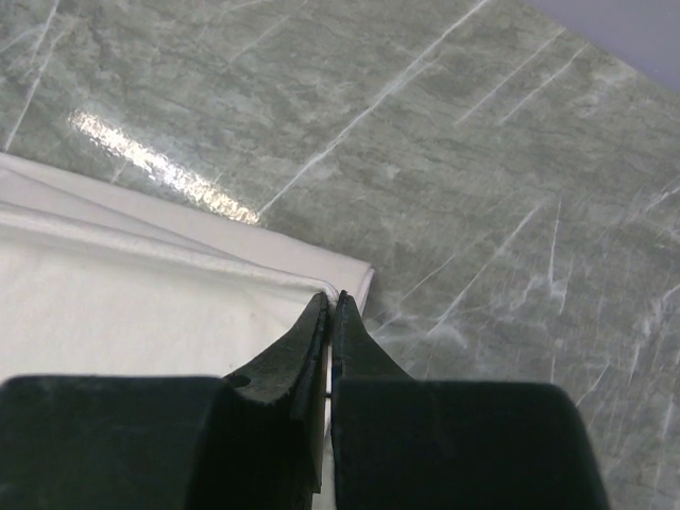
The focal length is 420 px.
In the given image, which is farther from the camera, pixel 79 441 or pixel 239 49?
pixel 239 49

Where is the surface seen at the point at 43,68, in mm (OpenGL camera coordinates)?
(-177, 107, -241)

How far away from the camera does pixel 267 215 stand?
0.241 m

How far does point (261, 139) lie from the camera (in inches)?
9.55

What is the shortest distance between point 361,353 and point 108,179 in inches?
8.40

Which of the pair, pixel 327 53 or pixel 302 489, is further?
pixel 327 53

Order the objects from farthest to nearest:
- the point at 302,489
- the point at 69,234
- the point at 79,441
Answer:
1. the point at 69,234
2. the point at 302,489
3. the point at 79,441

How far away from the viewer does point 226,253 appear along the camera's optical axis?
0.790 ft

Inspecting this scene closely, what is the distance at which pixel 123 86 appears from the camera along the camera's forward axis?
242mm

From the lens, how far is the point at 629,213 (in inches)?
9.76

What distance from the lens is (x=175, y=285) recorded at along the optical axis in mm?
238

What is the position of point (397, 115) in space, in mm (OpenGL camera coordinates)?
(29, 81, -246)

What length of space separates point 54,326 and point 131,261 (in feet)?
0.181

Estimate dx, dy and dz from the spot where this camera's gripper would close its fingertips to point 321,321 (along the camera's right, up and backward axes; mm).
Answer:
(-2, 0, 33)

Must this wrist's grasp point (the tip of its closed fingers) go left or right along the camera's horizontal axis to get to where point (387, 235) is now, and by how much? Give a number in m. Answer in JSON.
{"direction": "right", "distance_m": 0.028}

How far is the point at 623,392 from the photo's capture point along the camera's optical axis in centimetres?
24.3

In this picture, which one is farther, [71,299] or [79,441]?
[71,299]

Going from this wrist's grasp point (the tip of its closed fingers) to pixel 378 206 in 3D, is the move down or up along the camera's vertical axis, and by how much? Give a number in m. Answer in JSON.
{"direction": "up", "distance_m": 0.045}

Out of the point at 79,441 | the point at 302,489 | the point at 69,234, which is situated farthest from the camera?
the point at 69,234

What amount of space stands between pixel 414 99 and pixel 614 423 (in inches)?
8.80

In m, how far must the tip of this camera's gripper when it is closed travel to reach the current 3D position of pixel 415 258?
0.105

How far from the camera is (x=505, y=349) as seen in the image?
0.242 m

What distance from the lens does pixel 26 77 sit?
0.788 feet

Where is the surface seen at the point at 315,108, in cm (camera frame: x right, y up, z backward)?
(-1.9, 8.4, -24.4)

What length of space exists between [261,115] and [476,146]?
12.7cm

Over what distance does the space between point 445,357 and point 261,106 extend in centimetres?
18.0

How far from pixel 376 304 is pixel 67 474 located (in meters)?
0.214
